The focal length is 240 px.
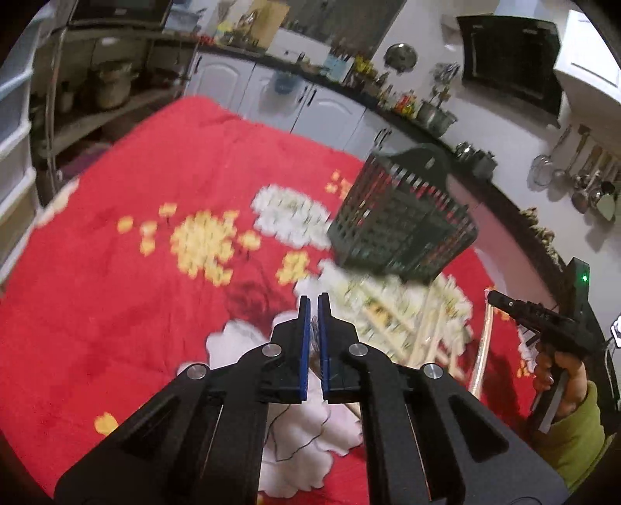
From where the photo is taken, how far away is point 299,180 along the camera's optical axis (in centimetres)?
36.8

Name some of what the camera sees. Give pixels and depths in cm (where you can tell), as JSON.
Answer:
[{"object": "red flowered tablecloth", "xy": [136, 272], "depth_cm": 15.5}, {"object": "counter", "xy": [353, 93]}, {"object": "dark green slotted utensil basket", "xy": [403, 221], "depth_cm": 24.0}]

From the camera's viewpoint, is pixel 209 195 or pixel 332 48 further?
pixel 332 48

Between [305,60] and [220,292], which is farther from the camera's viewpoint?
[305,60]

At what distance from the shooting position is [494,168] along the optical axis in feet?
3.316

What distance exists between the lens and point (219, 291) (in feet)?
0.597

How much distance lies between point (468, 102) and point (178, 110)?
5.939ft

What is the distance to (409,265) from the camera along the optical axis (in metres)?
0.298

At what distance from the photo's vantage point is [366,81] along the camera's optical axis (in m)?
1.662

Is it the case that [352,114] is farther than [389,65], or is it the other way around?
[389,65]

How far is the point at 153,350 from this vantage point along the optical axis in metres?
0.123

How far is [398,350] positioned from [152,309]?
22.2 centimetres

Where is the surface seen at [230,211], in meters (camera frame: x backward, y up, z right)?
(-0.257, 0.040, -0.089)

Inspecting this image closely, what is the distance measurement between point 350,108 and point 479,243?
1.322 meters

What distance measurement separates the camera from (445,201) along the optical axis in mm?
317

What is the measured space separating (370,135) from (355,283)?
4.470 feet

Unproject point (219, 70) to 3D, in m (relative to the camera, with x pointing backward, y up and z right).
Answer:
(-1.168, 1.156, -0.595)

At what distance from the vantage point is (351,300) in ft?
0.778
